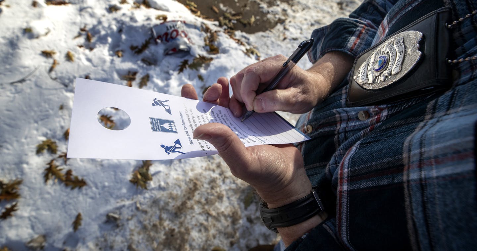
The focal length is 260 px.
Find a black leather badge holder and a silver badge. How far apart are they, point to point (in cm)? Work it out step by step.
Black leather badge holder: at (404, 63), depth ≈ 23.4 cm
Silver badge: at (390, 60), depth ≈ 24.7 cm
Gap across the image ≈ 0.8 cm
Depth gap = 24.7 - 23.4 = 1.3 cm
Total distance = sqrt(gap across the image^2 + depth gap^2) = sqrt(0.8^2 + 1.3^2) = 1.5 cm
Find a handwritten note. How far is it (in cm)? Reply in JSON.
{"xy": [159, 124], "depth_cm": 26.3}
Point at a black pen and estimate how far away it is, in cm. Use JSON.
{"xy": [285, 70], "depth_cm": 29.7}
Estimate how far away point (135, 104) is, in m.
0.272
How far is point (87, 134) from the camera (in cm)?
22.3
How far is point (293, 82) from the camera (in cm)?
32.2
